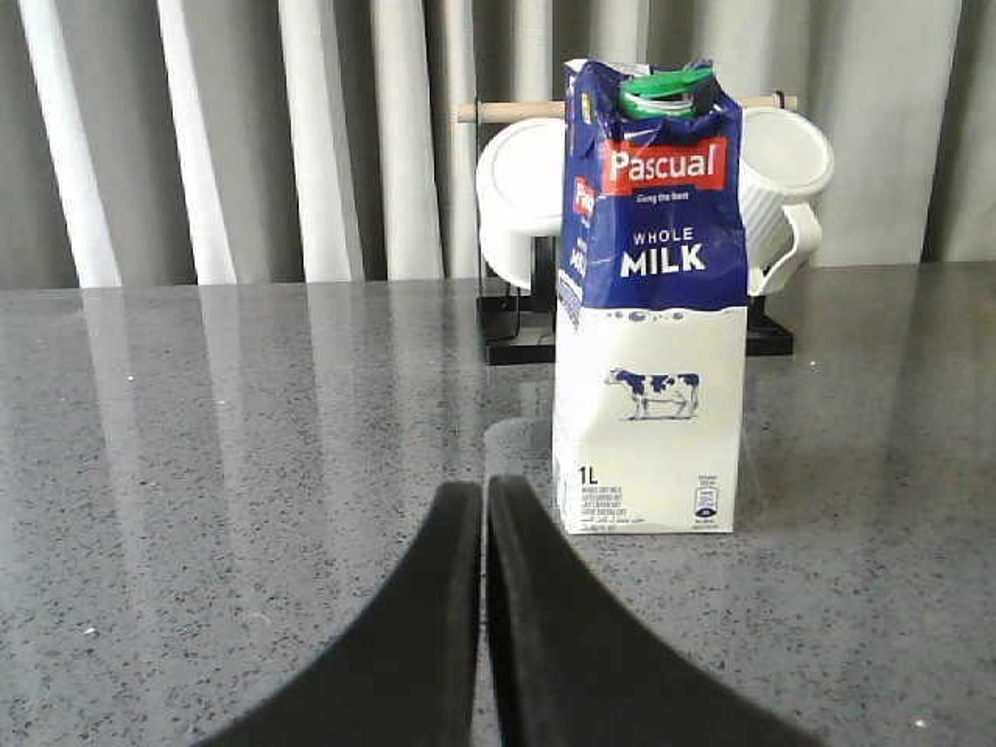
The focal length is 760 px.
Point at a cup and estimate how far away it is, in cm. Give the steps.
Location: (786, 156)
Endpoints: (786, 111), (786, 280)
Span in pixels = 280 - 111 = 169 px
Real span ~ 11.0 cm
Distance from the camera = focal length * real span / span in pixels = 760 * 11.0 / 169 = 49.5 cm
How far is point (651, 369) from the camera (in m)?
0.316
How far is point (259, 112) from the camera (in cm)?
73.3
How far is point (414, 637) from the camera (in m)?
0.073
